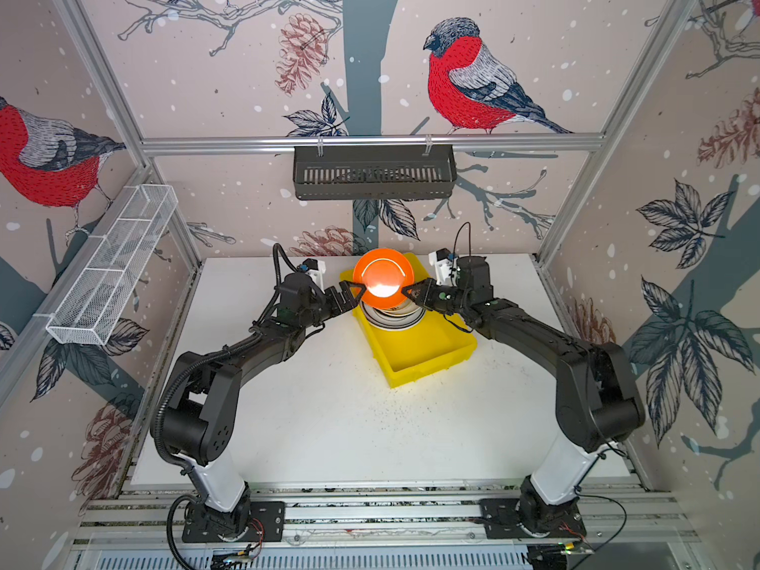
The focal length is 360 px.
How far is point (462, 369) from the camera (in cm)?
97.8
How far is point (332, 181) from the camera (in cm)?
109.0
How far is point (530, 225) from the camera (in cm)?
120.6
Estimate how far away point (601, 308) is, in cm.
99.9
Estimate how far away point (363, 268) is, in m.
0.916
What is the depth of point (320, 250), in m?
1.284
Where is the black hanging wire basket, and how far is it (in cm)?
(322, 173), 97.1 cm
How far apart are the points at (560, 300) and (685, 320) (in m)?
0.468
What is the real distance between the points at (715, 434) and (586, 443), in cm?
40.0
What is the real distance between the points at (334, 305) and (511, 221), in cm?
72.7
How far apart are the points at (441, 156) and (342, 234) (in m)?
0.412
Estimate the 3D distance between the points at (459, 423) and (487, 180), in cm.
69.2
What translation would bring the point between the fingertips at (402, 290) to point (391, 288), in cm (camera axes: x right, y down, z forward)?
-2.9, -0.5, 0.3
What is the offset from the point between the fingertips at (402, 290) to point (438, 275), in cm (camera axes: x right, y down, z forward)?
7.4, -3.4, -7.0
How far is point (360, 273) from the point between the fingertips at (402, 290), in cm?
11.4
